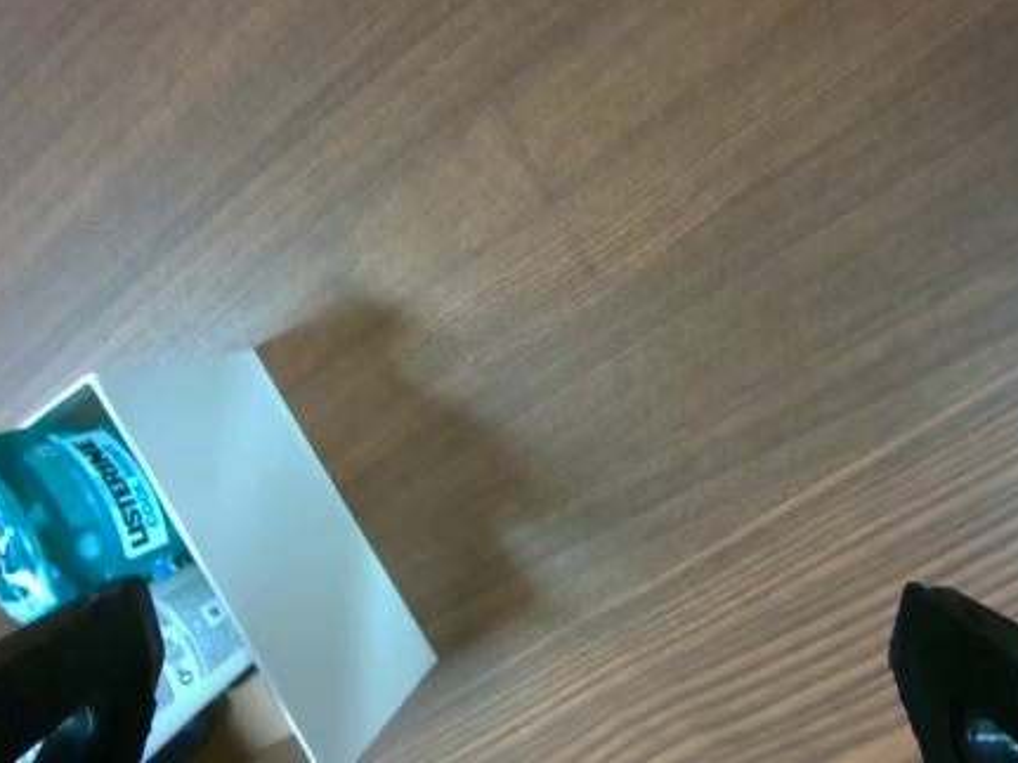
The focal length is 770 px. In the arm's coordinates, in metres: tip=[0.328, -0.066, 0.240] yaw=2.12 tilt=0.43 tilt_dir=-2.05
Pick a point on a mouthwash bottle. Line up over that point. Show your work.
Mouthwash bottle: at (50, 525)
Spot straight below the gripper: (680, 381)
Offset right in the picture ≈ -0.211 m
Offset up in the picture ≈ -0.044 m
Picture right, in the arm's axes = (cos(yaw), sin(yaw)) = (cos(2.12), sin(2.12)) = (-0.522, 0.853)
Picture up, in the arm's axes = (-sin(yaw), cos(yaw)) = (-0.853, -0.522)
Move = offset right × picture right + offset up × picture up = -0.211 × (-0.522, 0.853) + (-0.044) × (-0.853, -0.522) = (0.148, -0.157) m
New position = tip + move = (0.328, -0.066) + (0.148, -0.157) = (0.476, -0.223) m
Distance to move = √(0.148² + (-0.157)²) = 0.216 m
Lined up already (within 0.02 m)? 0.216 ≥ 0.02, so no
